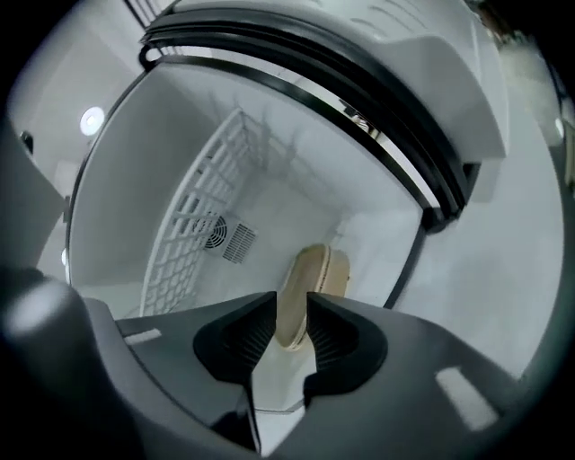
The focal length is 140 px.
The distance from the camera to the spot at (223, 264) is 0.291 metres.
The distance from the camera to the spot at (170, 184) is 0.241 metres.
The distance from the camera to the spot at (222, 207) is 0.263 metres.
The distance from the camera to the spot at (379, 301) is 0.144 metres.
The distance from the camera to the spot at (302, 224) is 0.308 metres.
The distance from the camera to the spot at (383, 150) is 0.113 metres.
